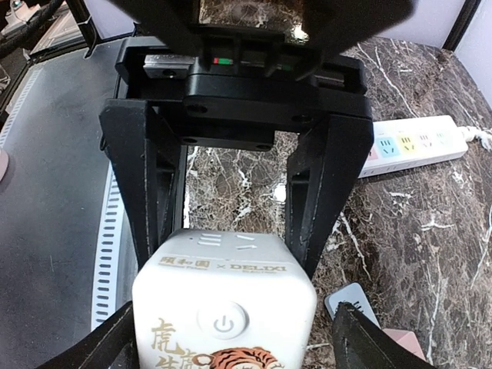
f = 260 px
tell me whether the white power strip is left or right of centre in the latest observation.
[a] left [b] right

[b] right

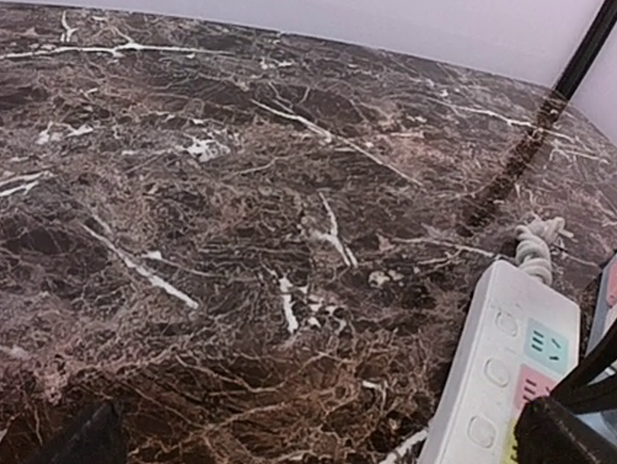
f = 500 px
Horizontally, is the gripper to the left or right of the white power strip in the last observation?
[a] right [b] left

[b] left

